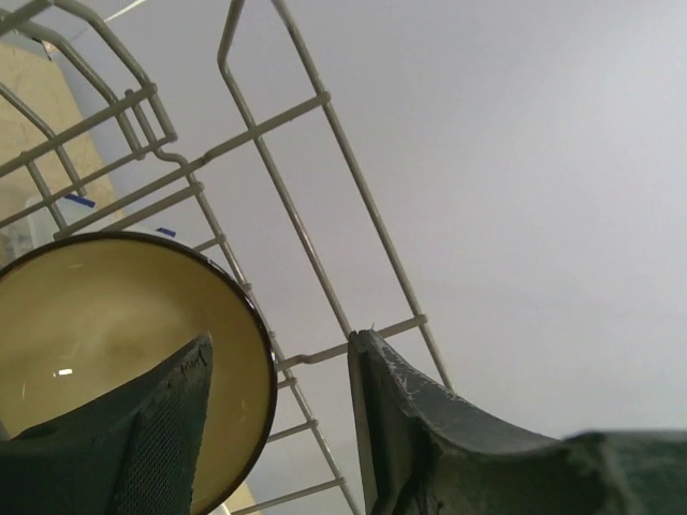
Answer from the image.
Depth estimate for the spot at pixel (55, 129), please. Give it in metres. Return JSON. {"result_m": 0.388}
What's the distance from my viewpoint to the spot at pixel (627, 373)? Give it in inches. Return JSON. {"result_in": 18.9}
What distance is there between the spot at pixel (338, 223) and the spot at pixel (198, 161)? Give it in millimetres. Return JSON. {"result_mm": 258}
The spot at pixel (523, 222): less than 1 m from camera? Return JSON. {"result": true}
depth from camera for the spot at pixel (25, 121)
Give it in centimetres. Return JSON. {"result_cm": 35.5}
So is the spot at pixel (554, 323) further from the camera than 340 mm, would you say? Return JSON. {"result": true}
